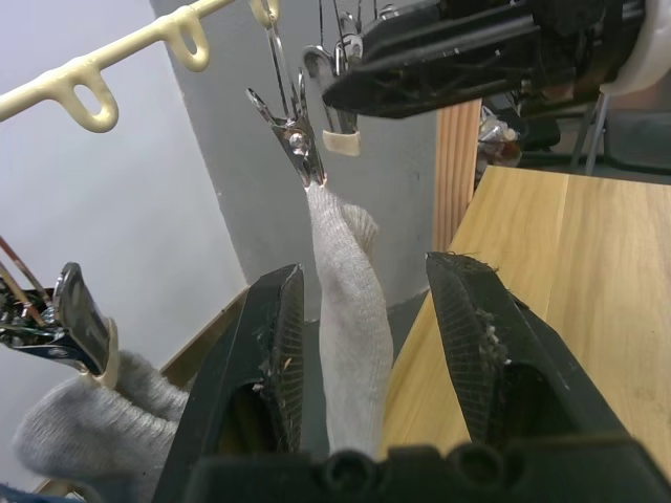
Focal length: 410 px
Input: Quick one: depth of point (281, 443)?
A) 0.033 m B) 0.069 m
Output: B)
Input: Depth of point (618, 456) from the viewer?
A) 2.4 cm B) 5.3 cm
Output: B)
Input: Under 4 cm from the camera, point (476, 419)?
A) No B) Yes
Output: A)
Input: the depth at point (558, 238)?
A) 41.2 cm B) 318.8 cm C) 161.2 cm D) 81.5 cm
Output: A)
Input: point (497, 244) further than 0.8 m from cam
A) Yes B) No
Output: B)
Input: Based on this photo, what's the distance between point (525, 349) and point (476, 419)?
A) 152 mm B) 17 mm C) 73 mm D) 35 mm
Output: B)
